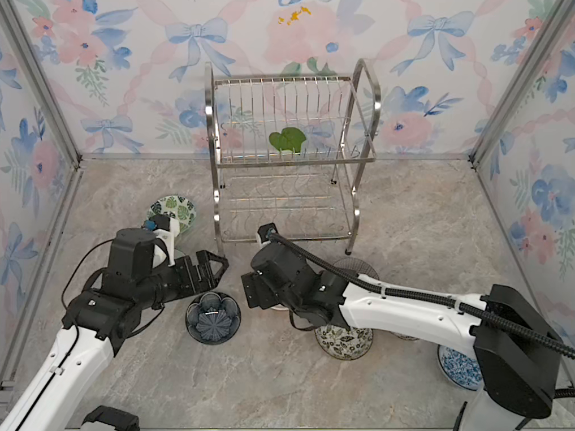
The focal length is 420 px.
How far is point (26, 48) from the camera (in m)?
0.969
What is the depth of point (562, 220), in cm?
93.4
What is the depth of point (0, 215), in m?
0.913
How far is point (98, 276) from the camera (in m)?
0.603
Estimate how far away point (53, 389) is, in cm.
46.6
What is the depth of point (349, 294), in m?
0.587
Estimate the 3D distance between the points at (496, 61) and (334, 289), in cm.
79.6
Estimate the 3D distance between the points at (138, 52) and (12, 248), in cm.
54.3
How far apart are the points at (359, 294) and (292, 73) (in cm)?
66.3
